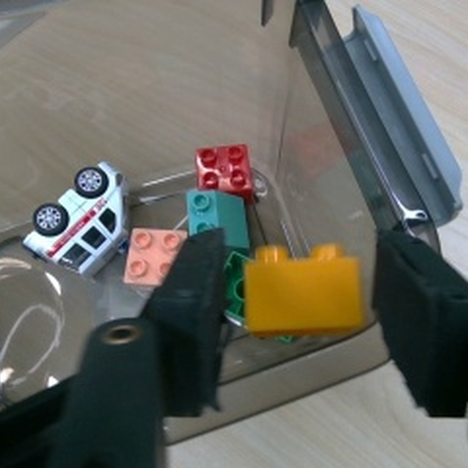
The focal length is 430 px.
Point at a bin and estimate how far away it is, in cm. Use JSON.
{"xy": [369, 117], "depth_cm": 14.0}
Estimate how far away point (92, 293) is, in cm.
24.8
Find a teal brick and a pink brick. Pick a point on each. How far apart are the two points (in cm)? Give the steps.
Teal brick: at (217, 215), depth ≈ 22.9 cm
Pink brick: at (153, 256), depth ≈ 23.1 cm
Gap in the image plane ≈ 4.2 cm
Depth gap = 23.1 − 22.9 = 0.2 cm
Distance = √(gap in the image plane² + depth gap²) = √(4.2² + 0.2²) = 4.2 cm
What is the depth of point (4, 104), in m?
0.203
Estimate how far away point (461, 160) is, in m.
0.281
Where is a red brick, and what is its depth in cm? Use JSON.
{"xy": [225, 170], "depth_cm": 25.1}
